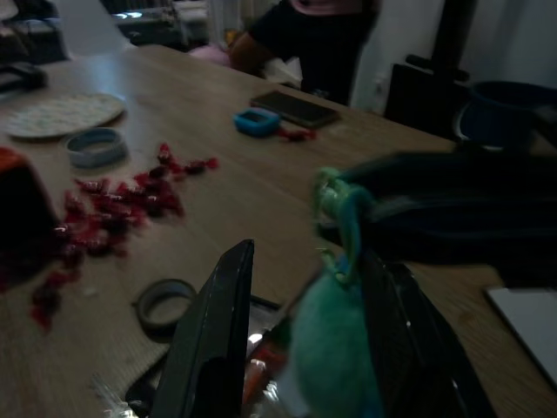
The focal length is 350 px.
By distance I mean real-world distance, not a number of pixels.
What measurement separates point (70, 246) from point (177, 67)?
626 millimetres

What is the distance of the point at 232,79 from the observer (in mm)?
740

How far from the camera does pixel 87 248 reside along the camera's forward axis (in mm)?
334

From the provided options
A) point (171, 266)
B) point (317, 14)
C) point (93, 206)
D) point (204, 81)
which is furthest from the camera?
point (317, 14)

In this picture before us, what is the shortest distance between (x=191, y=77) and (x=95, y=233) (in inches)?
20.69

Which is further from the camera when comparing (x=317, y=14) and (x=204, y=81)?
(x=317, y=14)

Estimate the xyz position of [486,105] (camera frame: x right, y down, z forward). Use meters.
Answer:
(0.588, -0.299, 0.983)

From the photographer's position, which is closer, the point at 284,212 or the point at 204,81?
the point at 284,212

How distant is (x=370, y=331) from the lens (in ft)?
0.313

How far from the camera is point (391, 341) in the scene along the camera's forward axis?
0.080 meters

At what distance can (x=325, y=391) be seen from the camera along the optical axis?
116 mm

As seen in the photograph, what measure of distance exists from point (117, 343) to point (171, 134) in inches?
14.12

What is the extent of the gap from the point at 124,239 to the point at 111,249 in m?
0.017

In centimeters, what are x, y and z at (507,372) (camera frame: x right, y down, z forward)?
(14.9, 10.5, 22.7)

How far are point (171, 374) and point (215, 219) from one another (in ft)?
1.012

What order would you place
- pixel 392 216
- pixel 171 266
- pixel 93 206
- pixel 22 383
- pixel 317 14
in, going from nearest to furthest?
pixel 392 216 → pixel 22 383 → pixel 171 266 → pixel 93 206 → pixel 317 14

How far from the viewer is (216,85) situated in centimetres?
71.3

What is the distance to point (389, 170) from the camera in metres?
0.108

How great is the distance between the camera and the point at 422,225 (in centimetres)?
10.2

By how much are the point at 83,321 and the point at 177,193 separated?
0.585 ft

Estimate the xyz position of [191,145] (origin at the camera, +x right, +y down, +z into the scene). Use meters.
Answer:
(-0.127, -0.094, 0.503)

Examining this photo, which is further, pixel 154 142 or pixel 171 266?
pixel 154 142

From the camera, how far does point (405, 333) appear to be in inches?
2.91
